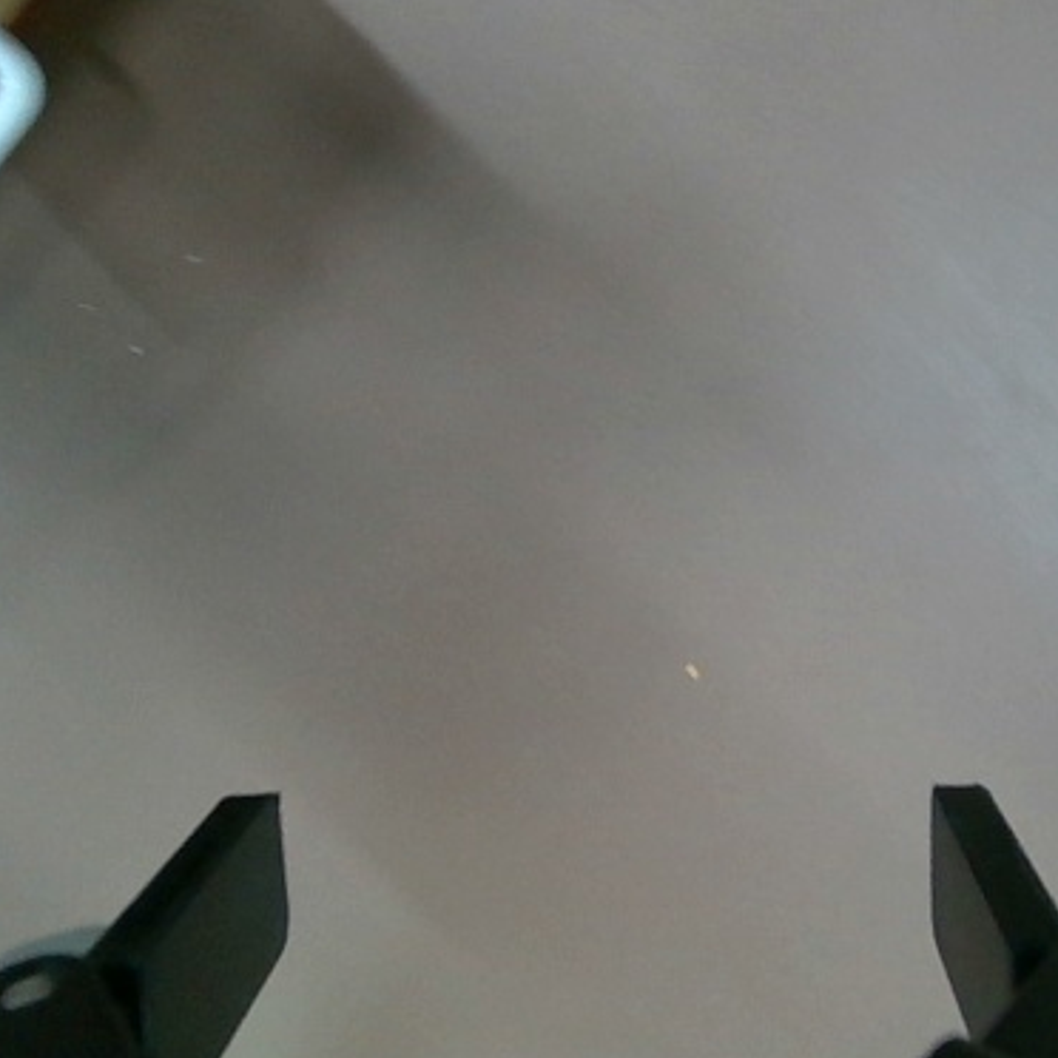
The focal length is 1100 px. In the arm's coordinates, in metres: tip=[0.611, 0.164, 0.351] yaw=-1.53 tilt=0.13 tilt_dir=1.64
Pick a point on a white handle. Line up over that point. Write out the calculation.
White handle: pixel (7, 112)
Where the gripper would land: (746, 444)
Offset right in the picture ~ -0.258 m
Offset up in the picture ~ 0.142 m
Picture right, in the arm's axes = (cos(yaw), sin(yaw)) = (cos(-1.53), sin(-1.53)) = (0.041, -0.999)
Picture up, in the arm's axes = (-sin(yaw), cos(yaw)) = (0.999, 0.041)
Move = offset right * picture right + offset up * picture up = -0.258 * (0.041, -0.999) + 0.142 * (0.999, 0.041) = (0.131, 0.264) m
New position = tip + move = (0.611, 0.164) + (0.131, 0.264) = (0.742, 0.428) m
Length of the move = sqrt(0.131**2 + 0.264**2) = 0.295 m
Lined up to begin with (within 0.02 m)? 0.295 >= 0.02, so no
